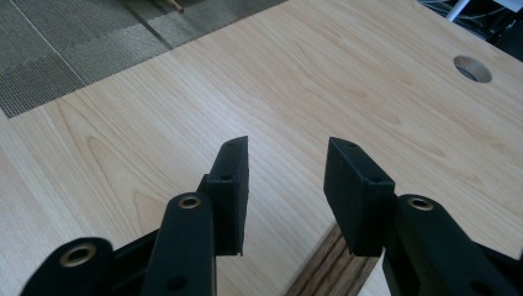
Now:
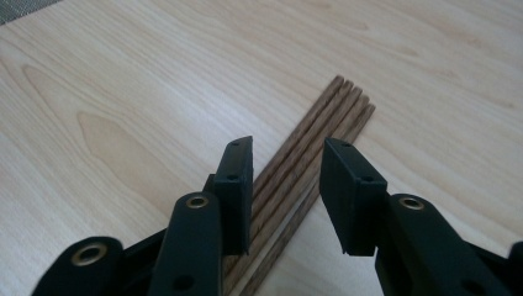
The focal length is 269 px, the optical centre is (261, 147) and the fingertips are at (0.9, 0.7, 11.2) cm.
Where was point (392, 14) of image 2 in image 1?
[423, 108]
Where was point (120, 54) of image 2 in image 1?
[174, 132]
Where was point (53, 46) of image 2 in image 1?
[115, 117]
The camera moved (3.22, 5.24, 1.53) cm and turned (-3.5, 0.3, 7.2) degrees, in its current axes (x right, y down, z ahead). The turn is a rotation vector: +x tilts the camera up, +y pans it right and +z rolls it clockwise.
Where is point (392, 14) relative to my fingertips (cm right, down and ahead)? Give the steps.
In image 1: (423, 108)
Lens distortion: small
Without the rotation = (423, 108) rotated by (3.5, -0.3, -7.2) degrees = (416, 71)
Parallax in y = 71 − 14 = 57 px
Pixels from centre = 71 − 147 = -76 px
Depth = (focal length × move down − pixels from centre × move ahead) / parallax = (269 × 5.24 − (-76) × 1.53) / 57 = (1409.56 − (-116.28)) / 57 = 1525.84 / 57 = 26.8 cm
Right of the camera ≈ 13.3 cm
Down from the camera ≈ -13.5 cm
From the fingertips = (right, down, depth) − fingertips = (13.3, -13.5, 26.8) − (0.9, 0.7, 11.2) = (12.4, -14.2, 15.6) cm
Is that point where the fingertips would close? no
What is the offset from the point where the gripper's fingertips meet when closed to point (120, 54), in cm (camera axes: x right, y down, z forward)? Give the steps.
In image 1: (174, 132)
Lens distortion: small
Without the rotation = (174, 132) rotated by (3.5, -0.3, -7.2) degrees = (170, 127)
Parallax in y = 127 − 54 = 73 px
Pixels from centre = 127 − 147 = -20 px
Depth = (focal length × move down − pixels from centre × move ahead) / parallax = (269 × 5.24 − (-20) × 1.53) / 73 = (1409.56 − (-30.6)) / 73 = 1440.16 / 73 = 19.7 cm
Right of the camera = (x − centre x) × depth / focal length = (120 − 261) × 19.7 / 269 = -10.3 cm
Down from the camera = (y − centre y) × depth / focal length = (54 − 147) × 19.7 / 269 = -6.8 cm
From the fingertips = (right, down, depth) − fingertips = (-10.3, -6.8, 19.7) − (0.9, 0.7, 11.2) = (-11.2, -7.5, 8.5) cm
Is that point where the fingertips would close? no
